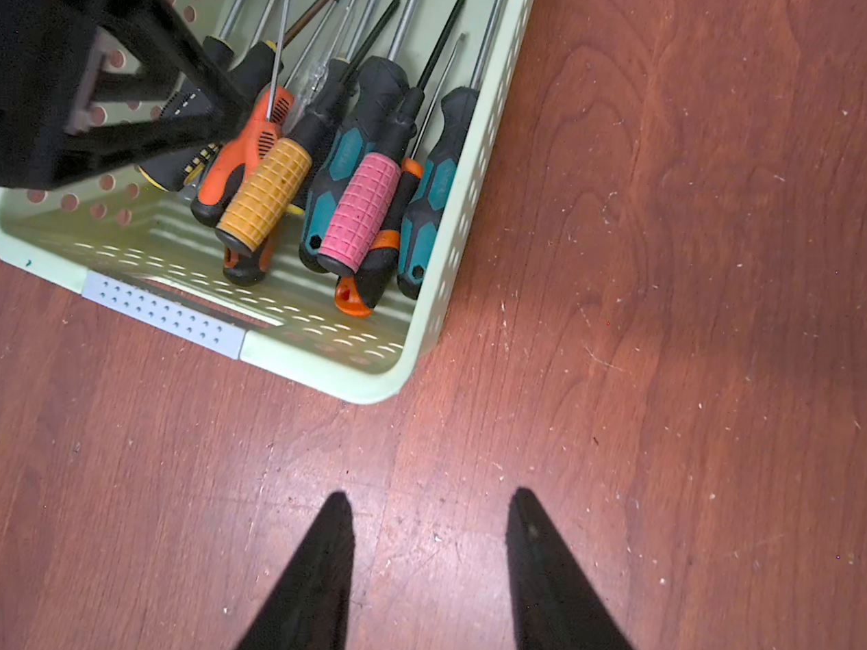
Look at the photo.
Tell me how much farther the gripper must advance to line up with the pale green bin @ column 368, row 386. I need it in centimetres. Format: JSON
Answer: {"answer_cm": 6.2}
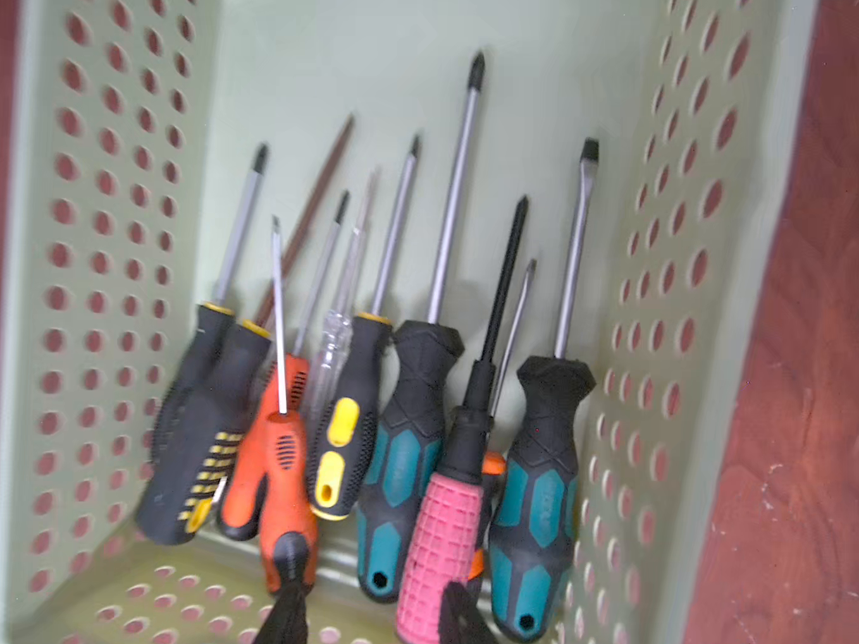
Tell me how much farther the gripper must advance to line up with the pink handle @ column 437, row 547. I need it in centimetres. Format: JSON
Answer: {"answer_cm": 4.5}
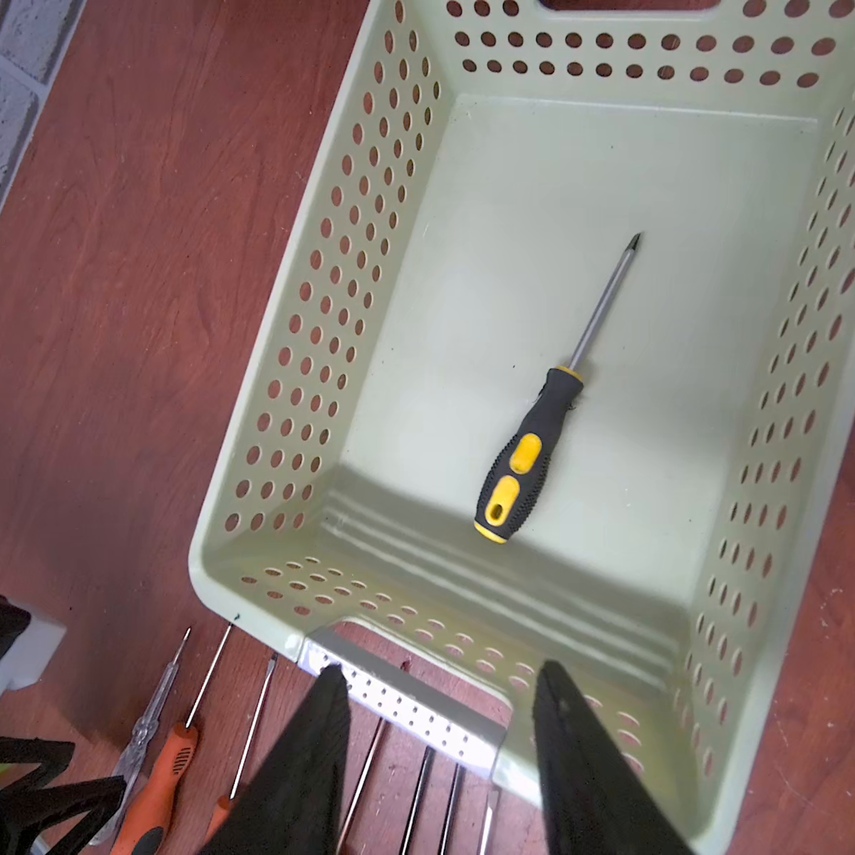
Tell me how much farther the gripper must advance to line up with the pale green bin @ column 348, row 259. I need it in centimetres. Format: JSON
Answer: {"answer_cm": 18.7}
